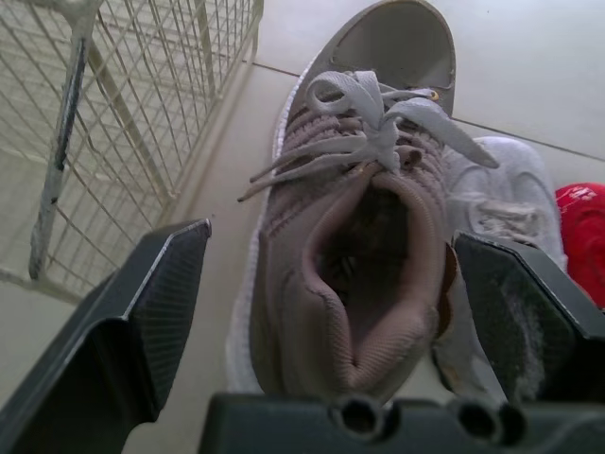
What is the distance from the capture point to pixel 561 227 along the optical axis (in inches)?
8.20

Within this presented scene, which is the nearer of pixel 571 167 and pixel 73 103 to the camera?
pixel 73 103

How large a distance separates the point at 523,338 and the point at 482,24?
32.9 cm

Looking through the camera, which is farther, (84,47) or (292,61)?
(292,61)

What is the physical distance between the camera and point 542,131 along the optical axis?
272 mm

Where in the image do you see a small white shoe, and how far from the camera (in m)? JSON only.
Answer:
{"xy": [501, 189], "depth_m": 0.209}

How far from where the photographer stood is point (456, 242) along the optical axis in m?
0.100

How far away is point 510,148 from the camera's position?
0.725ft

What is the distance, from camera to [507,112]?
275 mm

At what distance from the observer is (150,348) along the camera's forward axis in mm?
65

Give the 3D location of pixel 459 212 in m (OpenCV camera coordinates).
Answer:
(0.085, -0.005, 0.199)

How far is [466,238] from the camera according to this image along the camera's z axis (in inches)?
3.74

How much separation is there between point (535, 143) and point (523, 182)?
0.244 ft

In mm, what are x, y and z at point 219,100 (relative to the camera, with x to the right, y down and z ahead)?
(-57, -84, 257)

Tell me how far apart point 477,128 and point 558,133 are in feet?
0.214

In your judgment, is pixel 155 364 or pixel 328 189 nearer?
pixel 155 364

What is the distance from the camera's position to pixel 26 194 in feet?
0.734

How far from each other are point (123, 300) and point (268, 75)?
0.795 feet
